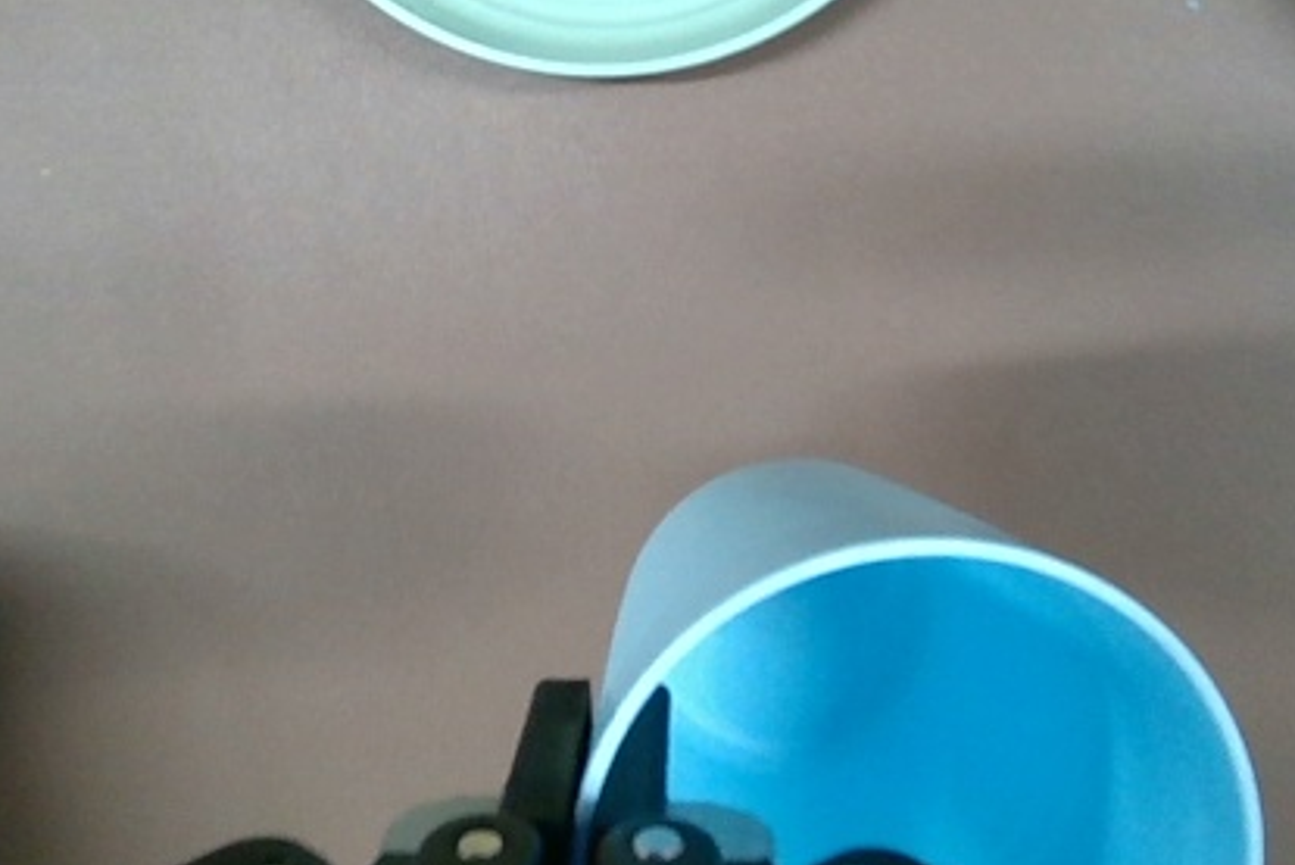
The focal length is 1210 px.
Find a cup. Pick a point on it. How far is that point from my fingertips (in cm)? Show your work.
Where the fingertips would meet: at (598, 795), depth ~ 16.4 cm
Cup: at (890, 676), depth ~ 21.4 cm
Forward = object depth - fingertip depth = 21.4 - 16.4 = 5.0 cm
Right of the fingertips ~ 4.9 cm
Down from the fingertips ~ -0.2 cm
Total distance = sqrt(forward**2 + right**2 + down**2) = sqrt(5.0**2 + 4.9**2 + (-0.2)**2) = 7.0 cm
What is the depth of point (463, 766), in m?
0.37
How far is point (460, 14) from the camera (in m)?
0.32
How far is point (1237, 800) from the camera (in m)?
0.14
